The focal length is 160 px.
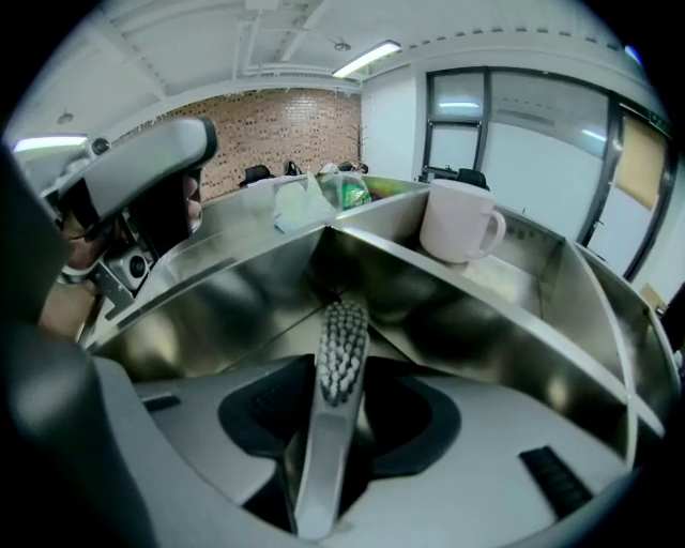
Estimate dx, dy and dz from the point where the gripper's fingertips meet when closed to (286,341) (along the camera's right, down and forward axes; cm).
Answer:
(-4.6, 1.2, 3.5)

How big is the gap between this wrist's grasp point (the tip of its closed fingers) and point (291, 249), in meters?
0.074

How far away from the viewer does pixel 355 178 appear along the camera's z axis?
287 mm

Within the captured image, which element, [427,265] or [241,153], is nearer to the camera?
[427,265]

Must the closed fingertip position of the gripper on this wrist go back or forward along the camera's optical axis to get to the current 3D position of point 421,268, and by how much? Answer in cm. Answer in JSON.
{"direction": "back", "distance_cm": 3.1}

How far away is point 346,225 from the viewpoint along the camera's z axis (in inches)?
4.46

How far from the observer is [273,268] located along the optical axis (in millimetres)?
105

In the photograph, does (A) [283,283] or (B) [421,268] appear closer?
(B) [421,268]

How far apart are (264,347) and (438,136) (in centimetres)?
334.1

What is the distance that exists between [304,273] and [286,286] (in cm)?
1.8

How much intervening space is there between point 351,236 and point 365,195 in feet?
0.738

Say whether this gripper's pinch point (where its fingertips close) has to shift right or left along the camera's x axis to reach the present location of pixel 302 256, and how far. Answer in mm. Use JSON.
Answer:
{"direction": "left", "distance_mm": 23}

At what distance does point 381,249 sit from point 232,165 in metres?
3.290

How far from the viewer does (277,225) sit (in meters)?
0.331

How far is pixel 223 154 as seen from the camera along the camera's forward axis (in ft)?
6.362

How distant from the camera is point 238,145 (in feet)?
6.482

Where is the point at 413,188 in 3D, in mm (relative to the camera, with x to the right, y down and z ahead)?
(128, -151, 258)

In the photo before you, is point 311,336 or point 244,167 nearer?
point 311,336

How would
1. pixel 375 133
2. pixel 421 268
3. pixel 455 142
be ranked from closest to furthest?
1. pixel 421 268
2. pixel 455 142
3. pixel 375 133

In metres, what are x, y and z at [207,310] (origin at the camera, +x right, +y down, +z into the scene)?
(-0.085, 0.024, 0.083)

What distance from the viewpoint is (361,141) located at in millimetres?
2863

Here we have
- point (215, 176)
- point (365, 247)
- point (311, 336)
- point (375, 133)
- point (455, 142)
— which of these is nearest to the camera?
point (365, 247)

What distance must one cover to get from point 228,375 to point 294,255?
3.34 inches

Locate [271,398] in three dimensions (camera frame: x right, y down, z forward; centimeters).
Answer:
(-3.6, 6.4, 6.6)

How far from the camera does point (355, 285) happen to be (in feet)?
0.418

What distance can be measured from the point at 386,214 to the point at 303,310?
0.130 m

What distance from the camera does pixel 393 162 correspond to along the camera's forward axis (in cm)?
253.8
